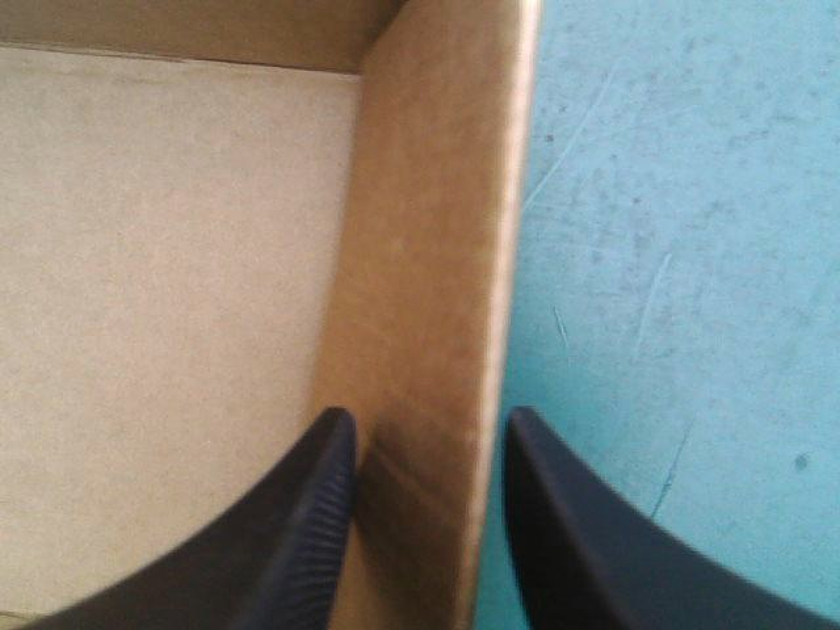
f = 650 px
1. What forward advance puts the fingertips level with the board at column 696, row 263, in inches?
3.0 inches.
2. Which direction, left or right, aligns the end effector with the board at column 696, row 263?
Right.
